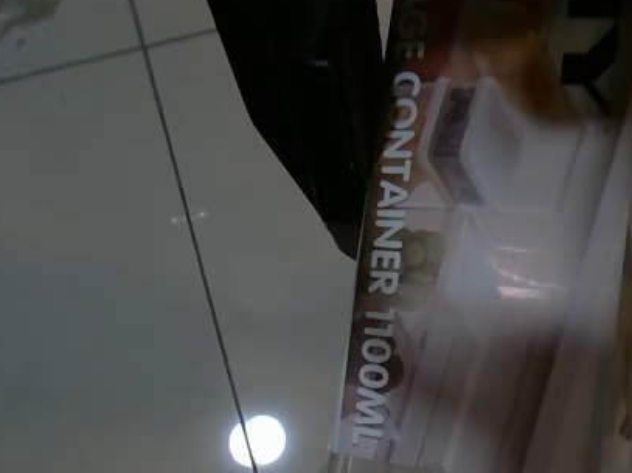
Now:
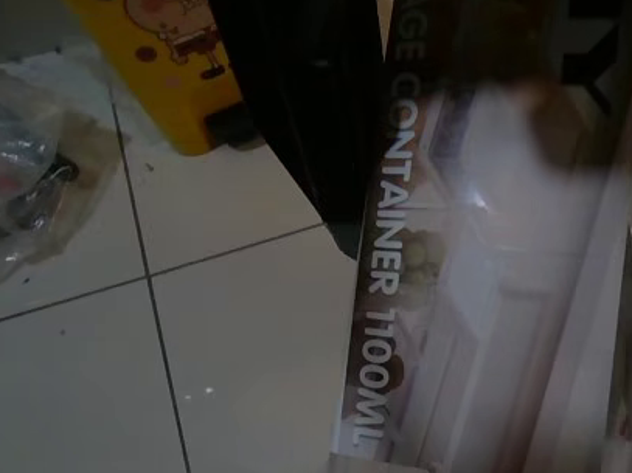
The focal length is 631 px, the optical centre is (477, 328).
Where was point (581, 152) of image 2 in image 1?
moved
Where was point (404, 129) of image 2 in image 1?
moved
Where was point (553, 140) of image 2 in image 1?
moved
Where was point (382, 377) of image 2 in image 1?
moved
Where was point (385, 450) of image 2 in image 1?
moved
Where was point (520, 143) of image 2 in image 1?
moved
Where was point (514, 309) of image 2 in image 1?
moved
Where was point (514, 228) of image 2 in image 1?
moved
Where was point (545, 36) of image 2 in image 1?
moved
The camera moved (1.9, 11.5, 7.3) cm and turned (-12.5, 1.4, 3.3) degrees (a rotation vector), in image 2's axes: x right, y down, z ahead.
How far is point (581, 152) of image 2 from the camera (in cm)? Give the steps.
Match in image 1: it moved, so can't triangulate
Estimated depth ≈ 8.1 cm
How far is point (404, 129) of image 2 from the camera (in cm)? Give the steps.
Match in image 1: it moved, so can't triangulate
Estimated depth ≈ 8.4 cm
